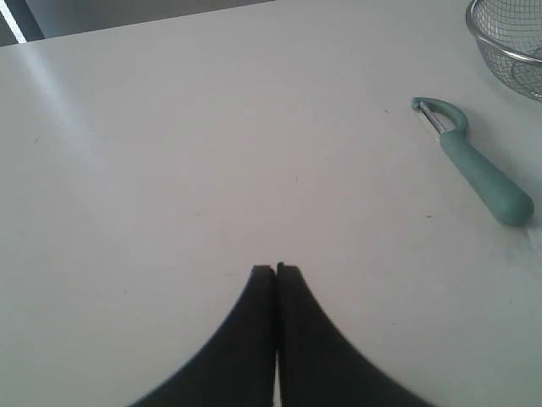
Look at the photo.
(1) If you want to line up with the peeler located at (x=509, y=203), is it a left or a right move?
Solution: right
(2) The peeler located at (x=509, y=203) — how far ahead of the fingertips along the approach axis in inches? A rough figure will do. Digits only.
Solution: 6
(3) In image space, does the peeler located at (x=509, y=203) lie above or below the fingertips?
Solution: above
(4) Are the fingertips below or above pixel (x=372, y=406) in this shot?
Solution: above
